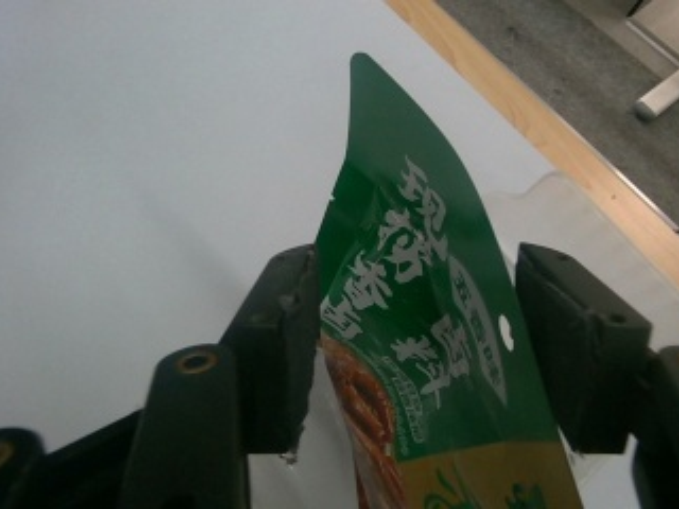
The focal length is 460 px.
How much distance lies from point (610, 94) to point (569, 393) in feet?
4.829

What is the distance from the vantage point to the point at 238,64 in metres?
0.389

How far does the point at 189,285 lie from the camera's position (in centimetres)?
31.8

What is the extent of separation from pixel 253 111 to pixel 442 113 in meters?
0.157

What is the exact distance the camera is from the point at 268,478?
0.899ft

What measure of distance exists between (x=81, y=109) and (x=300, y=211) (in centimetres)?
18.3

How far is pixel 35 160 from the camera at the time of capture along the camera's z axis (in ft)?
1.129

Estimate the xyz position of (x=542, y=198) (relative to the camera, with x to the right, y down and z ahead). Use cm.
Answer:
(12.7, -3.5, 27.8)

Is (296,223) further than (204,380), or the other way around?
(296,223)

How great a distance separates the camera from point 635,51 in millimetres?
1324

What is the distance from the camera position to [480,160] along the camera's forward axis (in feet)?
1.230

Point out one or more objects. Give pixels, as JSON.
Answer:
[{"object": "pouch", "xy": [419, 319]}]

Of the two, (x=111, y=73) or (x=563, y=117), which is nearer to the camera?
(x=111, y=73)

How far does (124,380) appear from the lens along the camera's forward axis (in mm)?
294

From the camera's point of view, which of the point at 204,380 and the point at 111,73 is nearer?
the point at 204,380

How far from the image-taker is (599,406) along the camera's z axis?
0.072m

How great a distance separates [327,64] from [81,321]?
0.273 m

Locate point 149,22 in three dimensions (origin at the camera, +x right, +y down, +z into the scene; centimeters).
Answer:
(-15.8, -19.5, 39.8)
